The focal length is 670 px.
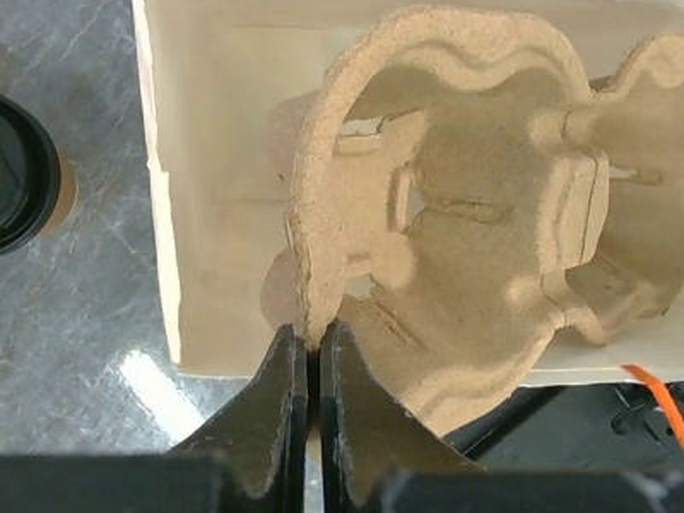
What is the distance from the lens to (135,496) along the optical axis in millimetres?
33

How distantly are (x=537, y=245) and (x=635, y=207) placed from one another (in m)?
0.07

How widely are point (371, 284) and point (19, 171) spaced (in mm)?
220

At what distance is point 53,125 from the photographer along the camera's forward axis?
430 mm

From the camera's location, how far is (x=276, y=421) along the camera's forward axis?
0.299ft

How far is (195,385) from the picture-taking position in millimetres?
440

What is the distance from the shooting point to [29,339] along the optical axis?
43.0 centimetres

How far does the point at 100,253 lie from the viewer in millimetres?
434

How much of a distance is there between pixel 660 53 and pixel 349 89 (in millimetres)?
116

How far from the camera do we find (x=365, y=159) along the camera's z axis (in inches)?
7.18

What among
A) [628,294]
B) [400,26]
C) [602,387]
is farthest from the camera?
[602,387]

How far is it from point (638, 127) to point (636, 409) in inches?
11.61

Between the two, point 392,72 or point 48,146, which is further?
point 48,146

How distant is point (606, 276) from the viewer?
0.775ft

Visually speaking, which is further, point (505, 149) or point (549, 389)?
point (549, 389)

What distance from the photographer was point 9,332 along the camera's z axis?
0.43 m

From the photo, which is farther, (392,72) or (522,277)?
(522,277)

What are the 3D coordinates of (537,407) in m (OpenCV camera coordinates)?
(0.134, 0.104, 0.462)

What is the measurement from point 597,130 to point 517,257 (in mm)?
49

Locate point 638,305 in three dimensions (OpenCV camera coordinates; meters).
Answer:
(0.103, 0.017, 0.235)

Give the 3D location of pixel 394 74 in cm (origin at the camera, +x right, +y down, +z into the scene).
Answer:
(1.1, -3.8, 14.1)

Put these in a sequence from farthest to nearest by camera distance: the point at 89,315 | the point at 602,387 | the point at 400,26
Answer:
the point at 602,387, the point at 89,315, the point at 400,26

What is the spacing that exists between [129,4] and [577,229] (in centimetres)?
35.5
